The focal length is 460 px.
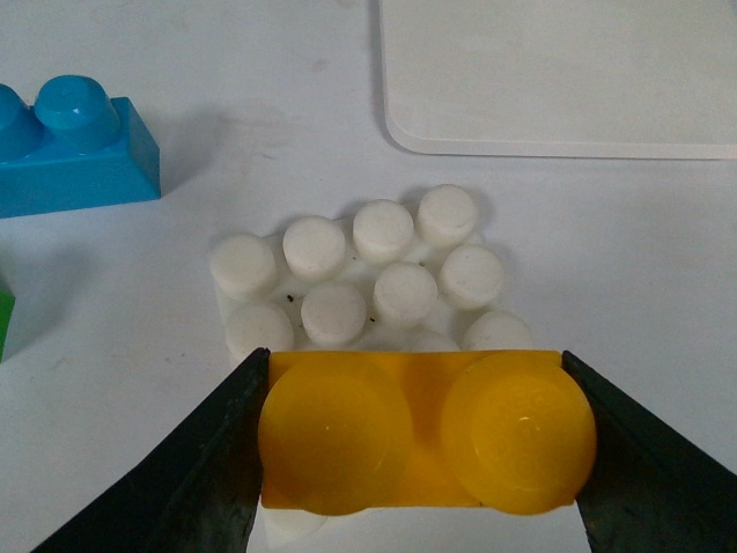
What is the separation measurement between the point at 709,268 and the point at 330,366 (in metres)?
0.24

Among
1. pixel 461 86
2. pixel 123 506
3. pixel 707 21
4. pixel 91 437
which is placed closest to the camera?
pixel 123 506

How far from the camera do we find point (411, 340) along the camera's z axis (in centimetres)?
18.9

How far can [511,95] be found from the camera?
0.25 metres

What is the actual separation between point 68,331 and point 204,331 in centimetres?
5.7

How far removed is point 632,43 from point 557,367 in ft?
0.90

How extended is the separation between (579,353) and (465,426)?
161 mm

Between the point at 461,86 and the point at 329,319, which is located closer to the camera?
the point at 329,319

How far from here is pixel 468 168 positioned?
0.25m

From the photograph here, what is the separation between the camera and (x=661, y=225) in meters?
0.25

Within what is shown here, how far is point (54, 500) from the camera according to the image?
0.560ft

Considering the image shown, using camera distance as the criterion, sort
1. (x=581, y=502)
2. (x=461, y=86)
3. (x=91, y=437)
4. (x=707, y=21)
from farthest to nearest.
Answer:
(x=707, y=21) > (x=461, y=86) > (x=91, y=437) > (x=581, y=502)

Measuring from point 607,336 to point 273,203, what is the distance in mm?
175

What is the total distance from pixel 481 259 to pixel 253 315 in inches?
3.88

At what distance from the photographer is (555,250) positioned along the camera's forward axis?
23.5 centimetres

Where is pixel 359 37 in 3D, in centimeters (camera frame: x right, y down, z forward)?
(-0.6, -14.5, 28.1)

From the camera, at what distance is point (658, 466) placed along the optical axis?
6.8cm

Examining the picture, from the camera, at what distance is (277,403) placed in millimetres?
77

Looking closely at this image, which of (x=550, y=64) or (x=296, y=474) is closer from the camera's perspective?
(x=296, y=474)

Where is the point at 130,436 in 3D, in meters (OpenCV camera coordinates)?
(-0.096, 0.064, 0.183)

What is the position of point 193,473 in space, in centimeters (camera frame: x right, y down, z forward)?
(-2.4, 2.8, 6.4)

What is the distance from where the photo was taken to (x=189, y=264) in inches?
8.43

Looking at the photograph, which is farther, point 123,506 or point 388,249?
point 388,249
